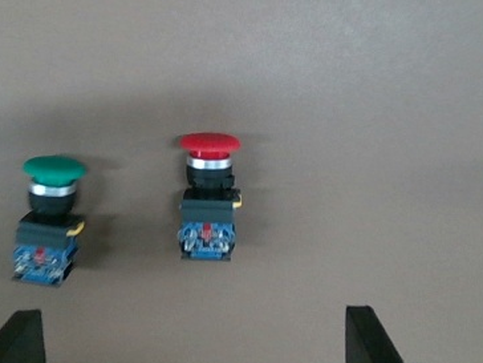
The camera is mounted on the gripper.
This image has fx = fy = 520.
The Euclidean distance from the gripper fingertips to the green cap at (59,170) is 19.2 cm.
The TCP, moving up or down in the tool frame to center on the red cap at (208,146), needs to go 3.1 cm up.
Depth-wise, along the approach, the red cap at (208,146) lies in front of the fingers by 16.0 cm.
